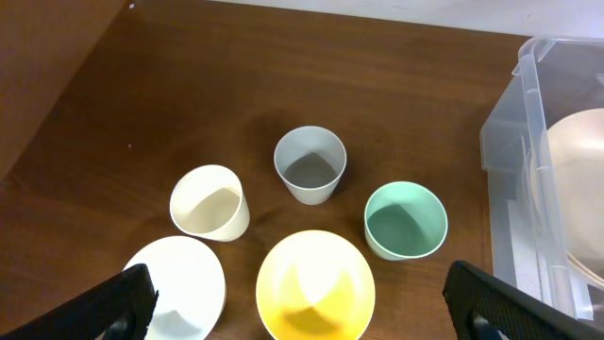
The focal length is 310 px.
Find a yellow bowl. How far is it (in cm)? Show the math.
Location: (315, 287)
Opposite edges: (257, 285), (374, 284)
Size in pixels = √((374 − 257)² + (285 − 284)²) = 117 px
Physical size ≈ 12.1 cm
Distance = focal length × physical size / size in pixels = 310 × 12.1 / 117 = 32.1 cm
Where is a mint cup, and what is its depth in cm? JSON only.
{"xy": [406, 213], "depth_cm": 36.5}
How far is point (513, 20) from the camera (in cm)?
47.5
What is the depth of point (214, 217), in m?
0.381
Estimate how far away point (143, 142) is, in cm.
45.7
